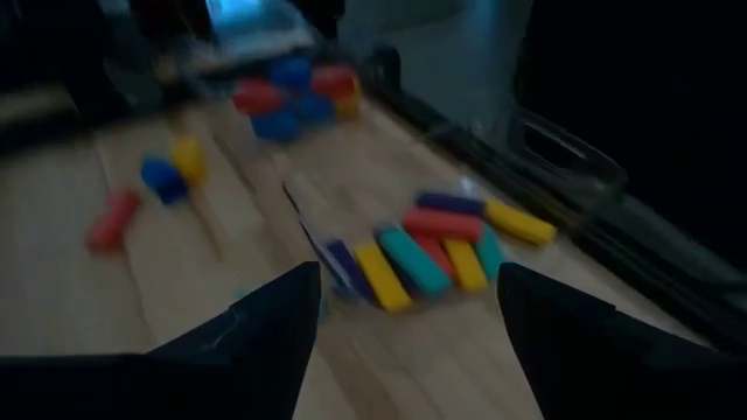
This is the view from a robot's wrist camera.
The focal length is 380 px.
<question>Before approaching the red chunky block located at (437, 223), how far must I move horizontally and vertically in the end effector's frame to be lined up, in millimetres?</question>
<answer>right 48 mm; down 85 mm</answer>
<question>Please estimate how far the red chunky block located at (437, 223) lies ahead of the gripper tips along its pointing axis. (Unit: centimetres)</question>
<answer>24.7 cm</answer>
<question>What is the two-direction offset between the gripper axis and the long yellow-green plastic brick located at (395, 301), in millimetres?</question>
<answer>right 5 mm; down 131 mm</answer>
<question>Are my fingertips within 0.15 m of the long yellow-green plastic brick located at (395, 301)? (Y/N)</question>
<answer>N</answer>
